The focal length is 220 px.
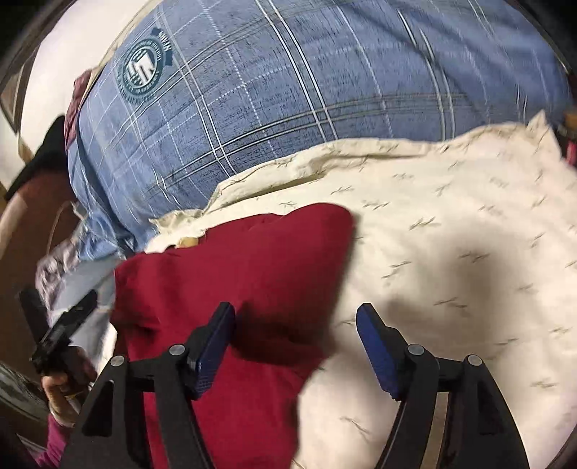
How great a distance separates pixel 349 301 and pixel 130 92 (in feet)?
1.558

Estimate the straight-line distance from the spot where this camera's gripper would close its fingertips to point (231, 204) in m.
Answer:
0.233

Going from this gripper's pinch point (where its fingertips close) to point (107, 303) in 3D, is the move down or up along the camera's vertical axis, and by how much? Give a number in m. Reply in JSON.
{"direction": "down", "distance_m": 0.122}

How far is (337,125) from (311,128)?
31mm

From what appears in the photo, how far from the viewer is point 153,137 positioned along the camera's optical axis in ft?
0.982

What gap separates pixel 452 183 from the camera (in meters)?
0.179

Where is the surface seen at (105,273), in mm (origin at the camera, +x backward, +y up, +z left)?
(-446, -83, 516)

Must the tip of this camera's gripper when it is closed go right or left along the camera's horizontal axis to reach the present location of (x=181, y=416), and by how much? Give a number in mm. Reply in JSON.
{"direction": "left", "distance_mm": 32}

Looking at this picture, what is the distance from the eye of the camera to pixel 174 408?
0.145 ft

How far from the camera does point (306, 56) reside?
182mm

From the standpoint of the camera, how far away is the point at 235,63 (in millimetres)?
204

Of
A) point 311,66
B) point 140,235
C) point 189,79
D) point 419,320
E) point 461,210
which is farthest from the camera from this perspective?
point 140,235

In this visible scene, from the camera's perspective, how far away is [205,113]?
0.258 m

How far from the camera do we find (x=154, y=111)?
0.269 metres

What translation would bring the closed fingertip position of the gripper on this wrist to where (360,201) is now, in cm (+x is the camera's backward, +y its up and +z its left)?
(-9.6, 8.1, -7.2)

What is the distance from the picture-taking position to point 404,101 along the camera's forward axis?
0.591 feet

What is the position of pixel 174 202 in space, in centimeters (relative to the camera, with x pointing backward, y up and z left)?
(-37.3, 7.7, 22.2)

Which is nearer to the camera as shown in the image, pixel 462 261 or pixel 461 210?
pixel 462 261

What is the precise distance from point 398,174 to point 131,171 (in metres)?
0.484

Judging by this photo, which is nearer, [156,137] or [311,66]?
[311,66]

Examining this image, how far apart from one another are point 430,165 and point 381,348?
22.0 cm

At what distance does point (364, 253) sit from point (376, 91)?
175 millimetres

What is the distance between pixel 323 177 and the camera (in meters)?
0.265

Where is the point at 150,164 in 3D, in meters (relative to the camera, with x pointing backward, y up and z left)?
(-0.334, 0.148, 0.265)

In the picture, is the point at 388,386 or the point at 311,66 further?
the point at 311,66

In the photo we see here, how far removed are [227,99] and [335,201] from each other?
197 millimetres

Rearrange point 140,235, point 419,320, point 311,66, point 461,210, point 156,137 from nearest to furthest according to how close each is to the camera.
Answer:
point 419,320 < point 461,210 < point 311,66 < point 156,137 < point 140,235
